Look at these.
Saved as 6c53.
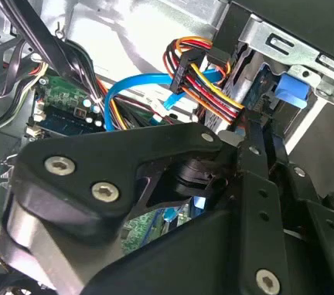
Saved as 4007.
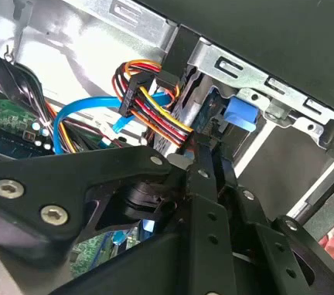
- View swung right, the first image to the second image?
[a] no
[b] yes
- b
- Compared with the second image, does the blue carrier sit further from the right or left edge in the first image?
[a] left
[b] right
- a
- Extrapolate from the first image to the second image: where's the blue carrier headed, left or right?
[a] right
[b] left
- b
